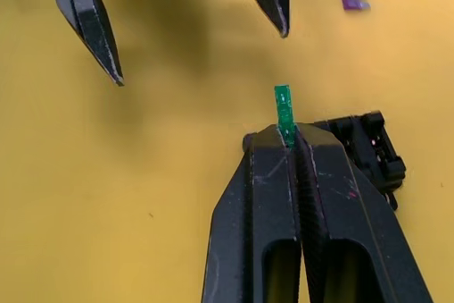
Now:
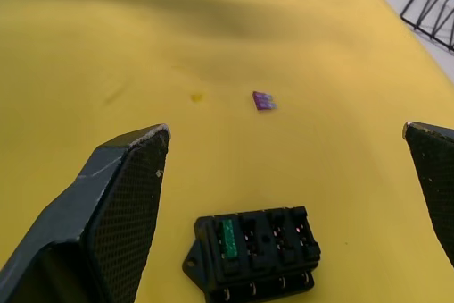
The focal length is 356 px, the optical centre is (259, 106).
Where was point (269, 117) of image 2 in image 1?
[359, 19]
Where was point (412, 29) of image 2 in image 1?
out of view
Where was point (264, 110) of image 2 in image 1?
[353, 10]
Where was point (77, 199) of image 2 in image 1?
on the gripper
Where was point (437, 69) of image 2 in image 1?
out of view
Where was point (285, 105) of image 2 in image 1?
[382, 4]
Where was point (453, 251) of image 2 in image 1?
on the gripper
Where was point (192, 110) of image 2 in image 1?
hidden
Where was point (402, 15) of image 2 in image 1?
out of view
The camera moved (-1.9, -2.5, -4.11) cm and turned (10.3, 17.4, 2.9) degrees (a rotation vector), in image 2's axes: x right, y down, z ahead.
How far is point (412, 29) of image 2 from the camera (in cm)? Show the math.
Same point in image 1: out of view, so can't triangulate
Depth ≈ 58.8 cm
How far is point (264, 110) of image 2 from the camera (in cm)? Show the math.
Same point in image 1: (353, 10)
Lens distortion: small
Corrected for the turn = (353, 10) rotated by (-10.3, -17.4, -2.9) degrees = (238, 77)
Disparity in y = 77 − 110 = -33 px
Pixels from centre = 77 − 106 = -29 px
Depth = (focal length × move down − pixels from centre × move ahead) ÷ disparity = (356 × (-2.5) − (-29) × (-4.11)) ÷ (-33) = (-890 − 119.19) ÷ (-33) = -1009.19 ÷ (-33) = 30.6 cm
